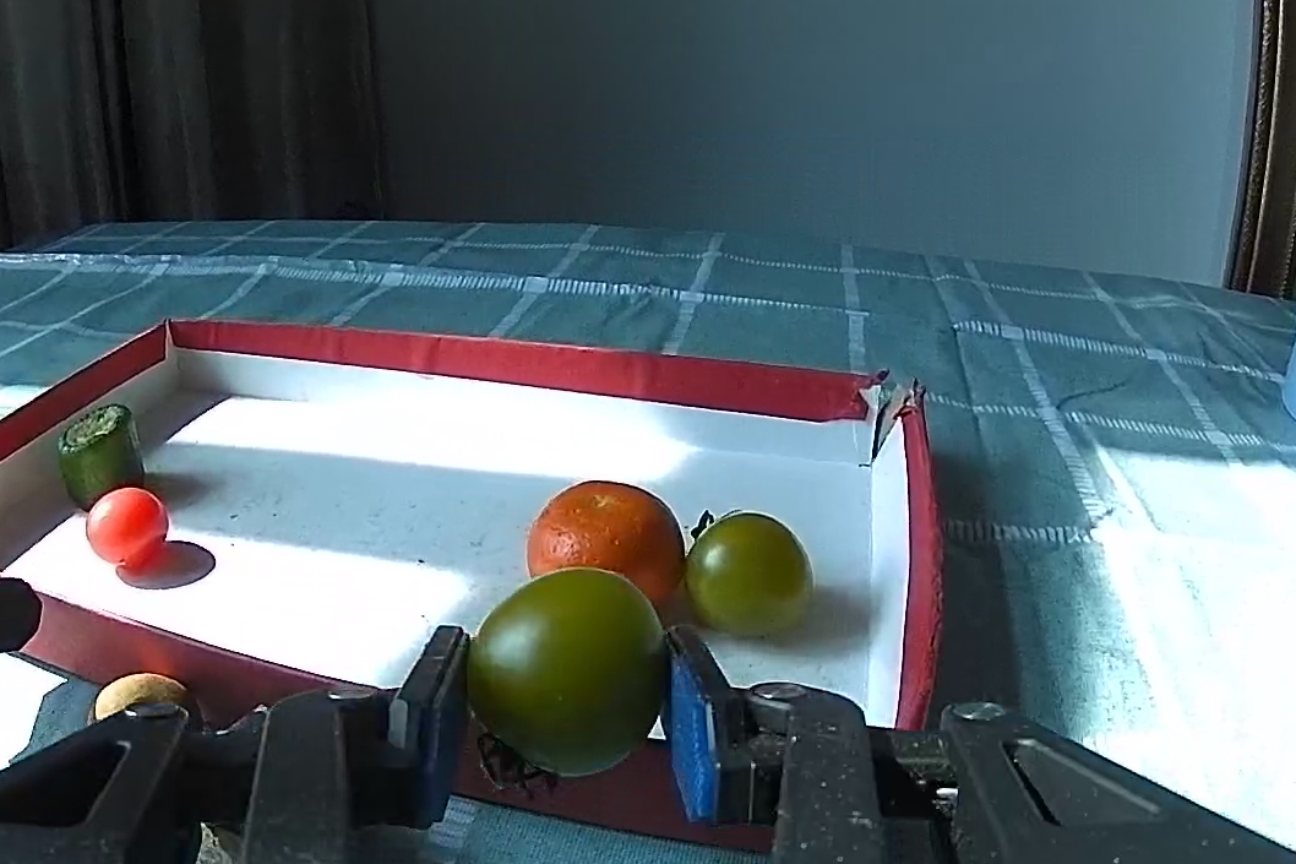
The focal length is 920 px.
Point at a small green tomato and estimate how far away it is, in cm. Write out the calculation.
Pixel: (749, 574)
Edges: (685, 569), (813, 582)
Size in pixels = √((813 − 685)² + (582 − 569)²) = 129 px
Real size ≈ 3.6 cm
Distance = focal length × real size / size in pixels = 920 × 3.6 / 129 = 25.7 cm
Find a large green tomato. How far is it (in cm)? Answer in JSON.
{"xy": [566, 669], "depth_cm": 12.8}
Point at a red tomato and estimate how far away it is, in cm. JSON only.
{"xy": [126, 526], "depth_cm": 27.1}
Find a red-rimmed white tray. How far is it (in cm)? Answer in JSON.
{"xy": [526, 354], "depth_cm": 36.1}
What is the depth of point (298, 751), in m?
0.081
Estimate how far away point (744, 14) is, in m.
1.070
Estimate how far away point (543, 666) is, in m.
0.128
